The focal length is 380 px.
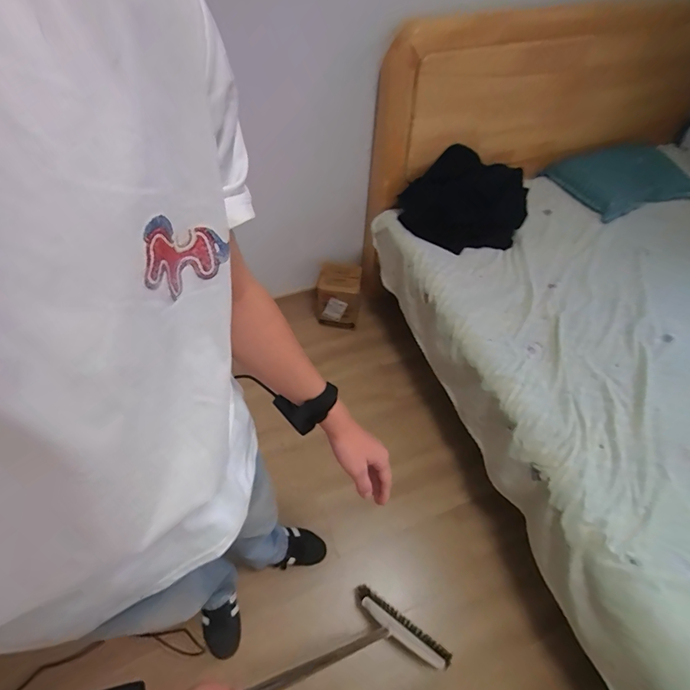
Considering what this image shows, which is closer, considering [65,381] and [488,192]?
[65,381]

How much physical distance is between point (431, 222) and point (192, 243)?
1.304 metres

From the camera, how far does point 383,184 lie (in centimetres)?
138.9

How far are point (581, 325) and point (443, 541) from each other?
33.32 inches

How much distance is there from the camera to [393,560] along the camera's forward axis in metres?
1.291

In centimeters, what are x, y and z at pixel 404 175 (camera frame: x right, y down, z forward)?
(21.5, -61.0, 138.1)

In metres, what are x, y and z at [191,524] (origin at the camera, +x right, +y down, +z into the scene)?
(-0.160, 0.188, 0.403)

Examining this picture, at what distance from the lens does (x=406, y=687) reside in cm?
107.3

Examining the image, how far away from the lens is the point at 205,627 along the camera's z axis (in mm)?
1087

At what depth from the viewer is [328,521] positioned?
1.344m

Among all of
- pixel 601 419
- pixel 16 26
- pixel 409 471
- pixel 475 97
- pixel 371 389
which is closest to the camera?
pixel 16 26

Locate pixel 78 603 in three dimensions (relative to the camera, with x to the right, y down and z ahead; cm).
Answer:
(-23.5, 22.8, 33.9)

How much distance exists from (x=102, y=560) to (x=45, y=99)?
327 mm

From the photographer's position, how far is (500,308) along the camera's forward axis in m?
1.242

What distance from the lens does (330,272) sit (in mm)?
1615

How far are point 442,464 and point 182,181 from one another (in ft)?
4.658

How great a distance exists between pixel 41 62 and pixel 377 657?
1.404m

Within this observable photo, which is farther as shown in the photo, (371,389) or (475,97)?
(371,389)

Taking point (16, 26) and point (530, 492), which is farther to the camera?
point (530, 492)

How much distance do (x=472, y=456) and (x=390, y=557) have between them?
1.485 feet

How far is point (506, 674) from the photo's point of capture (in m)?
1.077

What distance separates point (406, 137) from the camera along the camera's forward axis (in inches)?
49.42

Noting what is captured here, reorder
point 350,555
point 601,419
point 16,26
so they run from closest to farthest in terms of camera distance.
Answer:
point 16,26
point 601,419
point 350,555
